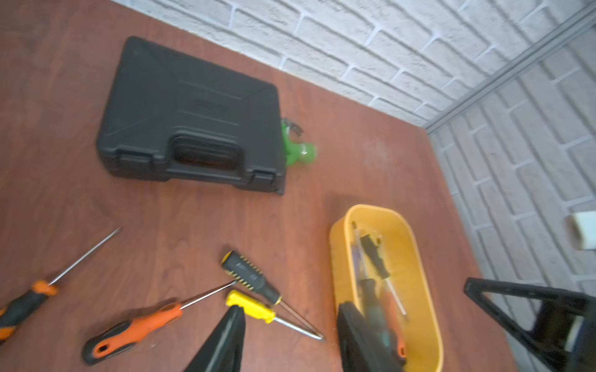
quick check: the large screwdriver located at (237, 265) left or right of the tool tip Left
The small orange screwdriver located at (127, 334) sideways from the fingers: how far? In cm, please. 16.6 cm to the left
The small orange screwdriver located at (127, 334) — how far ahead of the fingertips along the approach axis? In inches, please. 2.5 in
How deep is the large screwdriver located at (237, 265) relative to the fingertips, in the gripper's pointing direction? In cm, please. 14.2 cm
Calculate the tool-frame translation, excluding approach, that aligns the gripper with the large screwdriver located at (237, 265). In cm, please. 7.4 cm to the left, then 11.7 cm down
